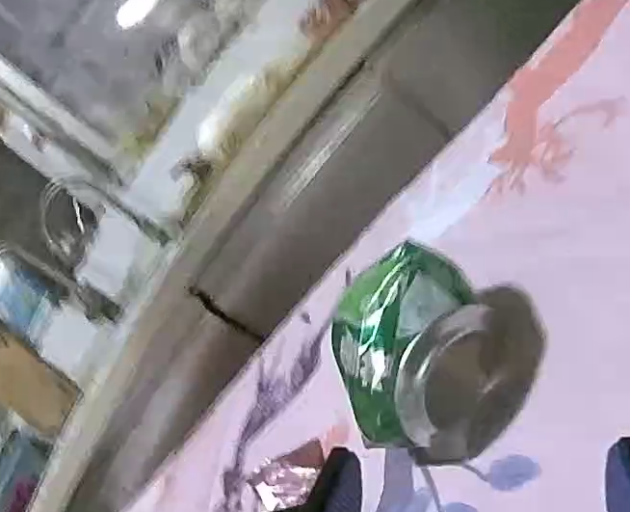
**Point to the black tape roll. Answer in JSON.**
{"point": null}

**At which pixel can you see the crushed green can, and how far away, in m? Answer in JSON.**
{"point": [415, 354], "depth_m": 0.237}

